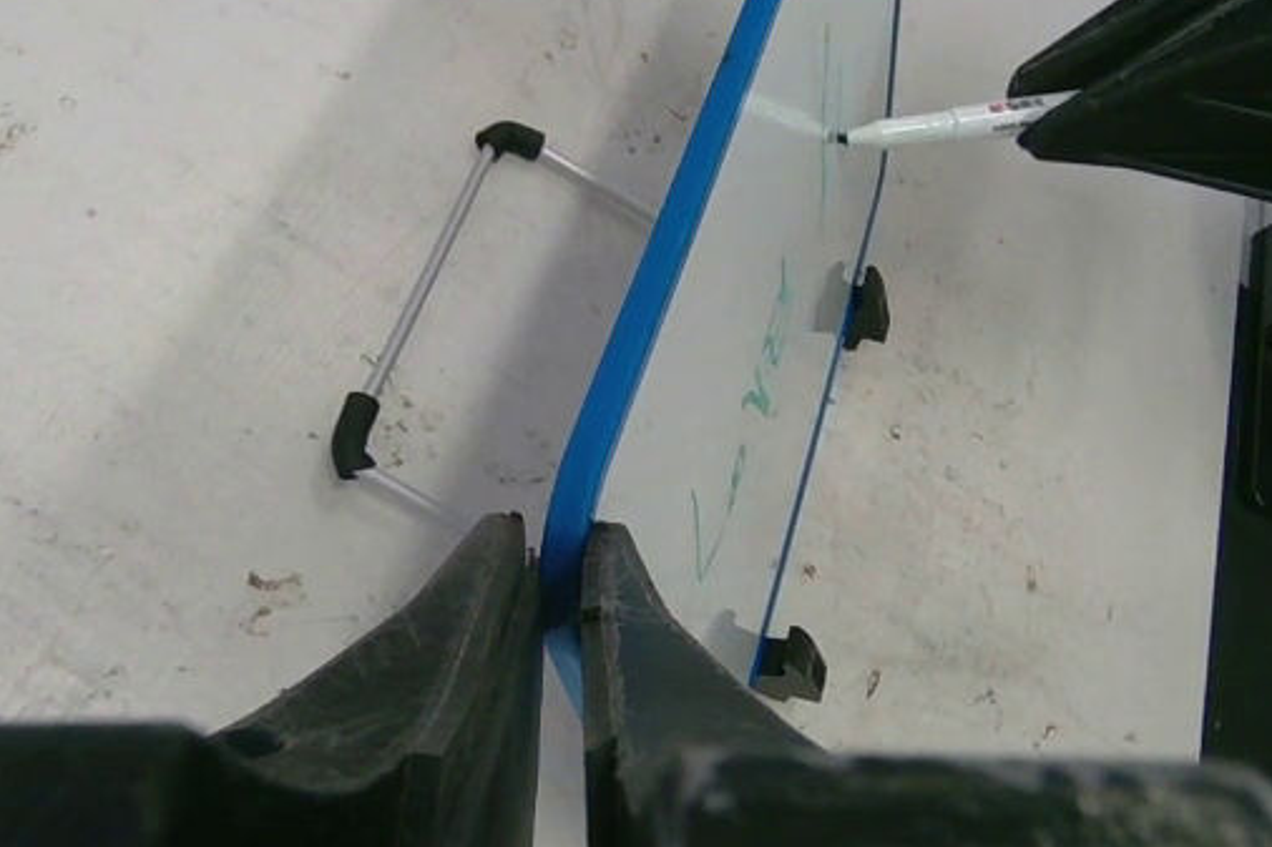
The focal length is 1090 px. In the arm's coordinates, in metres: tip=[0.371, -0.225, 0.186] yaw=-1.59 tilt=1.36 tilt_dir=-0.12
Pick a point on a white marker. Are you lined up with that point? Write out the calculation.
White marker: pixel (1004, 116)
Where the gripper would land if lowered vertically: (297, 738)
Offset right in the picture ≈ 0.140 m
Offset up in the picture ≈ 0.152 m
Picture right, in the arm's axes = (cos(yaw), sin(yaw)) = (cos(-1.59), sin(-1.59)) = (-0.019, -1.000)
Picture up, in the arm's axes = (-sin(yaw), cos(yaw)) = (1.000, -0.019)
Move = offset right × picture right + offset up × picture up = 0.140 × (-0.019, -1.000) + 0.152 × (1.000, -0.019) = (0.149, -0.143) m
Target = tip + move = (0.371, -0.225) + (0.149, -0.143) = (0.520, -0.368) m
Length of the move = √(0.149² + (-0.143)²) = 0.207 m
Lined up (within 0.02 m)? 0.207 ≥ 0.02, so no
